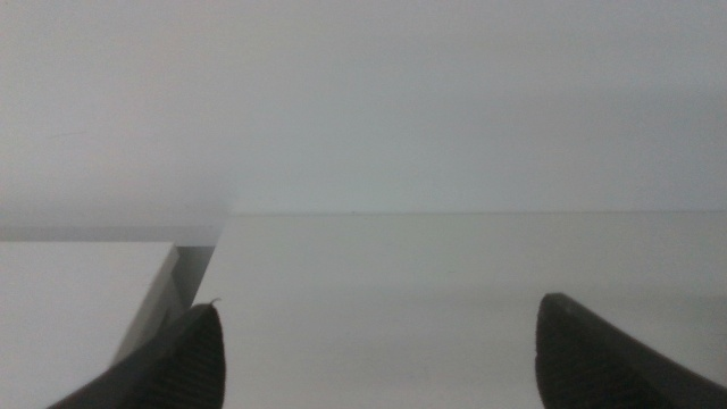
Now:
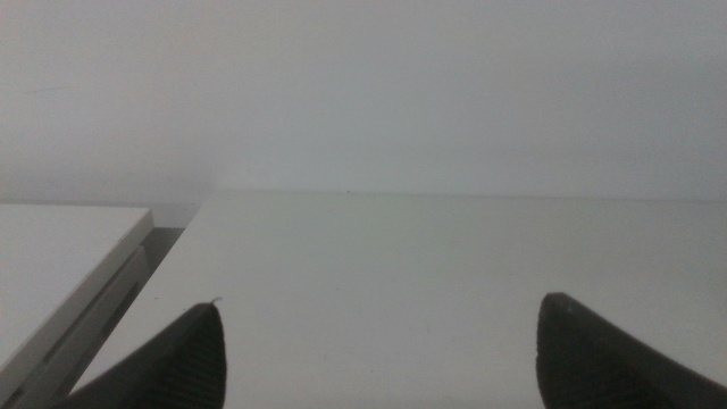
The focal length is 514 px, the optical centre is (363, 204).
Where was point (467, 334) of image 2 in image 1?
[460, 379]
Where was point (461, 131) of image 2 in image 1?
[458, 156]
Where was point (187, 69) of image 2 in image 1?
[195, 113]
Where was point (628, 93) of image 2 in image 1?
[619, 117]
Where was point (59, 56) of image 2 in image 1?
[73, 106]
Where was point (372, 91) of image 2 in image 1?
[371, 125]
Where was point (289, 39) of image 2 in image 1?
[289, 82]
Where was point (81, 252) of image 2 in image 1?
[118, 299]
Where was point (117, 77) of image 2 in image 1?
[130, 122]
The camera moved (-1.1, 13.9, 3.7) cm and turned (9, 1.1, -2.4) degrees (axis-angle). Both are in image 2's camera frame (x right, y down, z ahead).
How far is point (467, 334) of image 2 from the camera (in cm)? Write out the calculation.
In image 1: (460, 379)
Lens distortion: small
Corrected for the turn = (460, 379) rotated by (-9, -1.1, 2.4) degrees = (447, 478)
Parallax in y = 478 − 334 = 144 px
Pixels from centre = 478 − 204 = 274 px
Depth = (focal length × move down − pixels from centre × move ahead) ÷ parallax = (514 × 13.9 − 274 × 3.7) ÷ 144 = (7144.6 − 1013.8) ÷ 144 = 6130.8 ÷ 144 = 42.6 cm
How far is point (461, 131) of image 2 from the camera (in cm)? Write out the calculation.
In image 1: (458, 156)
Lens distortion: small
Corrected for the turn = (458, 156) rotated by (-9, -1.1, 2.4) degrees = (448, 241)
Parallax in y = 241 − 131 = 110 px
Pixels from centre = 241 − 204 = 37 px
Depth = (focal length × move down − pixels from centre × move ahead) ÷ parallax = (514 × 13.9 − 37 × 3.7) ÷ 110 = (7144.6 − 136.9) ÷ 110 = 7007.7 ÷ 110 = 63.7 cm
